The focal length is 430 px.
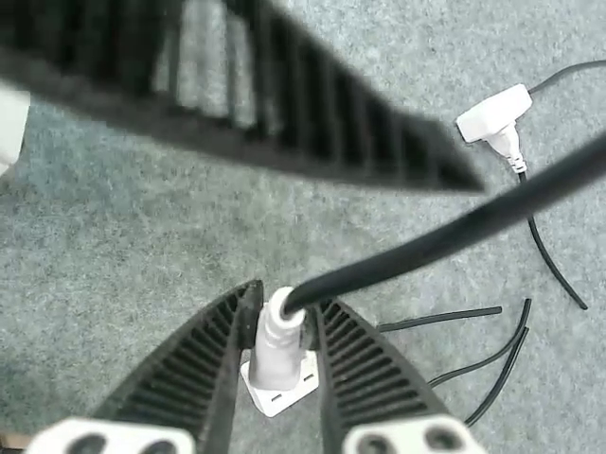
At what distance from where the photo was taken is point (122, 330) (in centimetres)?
23.5

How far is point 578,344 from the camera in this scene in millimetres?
333

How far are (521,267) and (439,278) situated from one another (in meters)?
0.07

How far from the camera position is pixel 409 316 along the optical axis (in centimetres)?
28.9

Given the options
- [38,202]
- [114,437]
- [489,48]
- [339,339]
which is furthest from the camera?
[489,48]

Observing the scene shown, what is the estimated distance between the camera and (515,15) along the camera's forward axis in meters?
0.34

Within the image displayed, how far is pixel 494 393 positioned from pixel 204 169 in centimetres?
25.2

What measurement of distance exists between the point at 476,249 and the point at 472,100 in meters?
0.11

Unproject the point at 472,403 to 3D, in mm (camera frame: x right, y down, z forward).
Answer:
(111, 122, 299)

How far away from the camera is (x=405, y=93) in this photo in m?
0.30

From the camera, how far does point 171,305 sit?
24.3cm

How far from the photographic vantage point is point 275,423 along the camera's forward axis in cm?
25.5

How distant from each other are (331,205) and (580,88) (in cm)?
24.7

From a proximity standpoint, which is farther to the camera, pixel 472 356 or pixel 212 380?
pixel 472 356

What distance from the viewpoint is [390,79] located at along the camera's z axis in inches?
11.83

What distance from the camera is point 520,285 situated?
320 millimetres

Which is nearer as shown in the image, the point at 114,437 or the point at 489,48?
the point at 114,437

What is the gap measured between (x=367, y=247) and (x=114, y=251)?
0.504 ft

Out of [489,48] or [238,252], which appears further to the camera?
[489,48]

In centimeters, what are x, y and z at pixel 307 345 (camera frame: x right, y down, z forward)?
(-0.1, 3.1, 11.2)

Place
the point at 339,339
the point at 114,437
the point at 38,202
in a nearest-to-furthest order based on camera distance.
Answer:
the point at 114,437, the point at 339,339, the point at 38,202

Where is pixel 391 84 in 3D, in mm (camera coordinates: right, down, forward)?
(56, -100, 300)

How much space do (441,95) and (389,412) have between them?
0.911ft
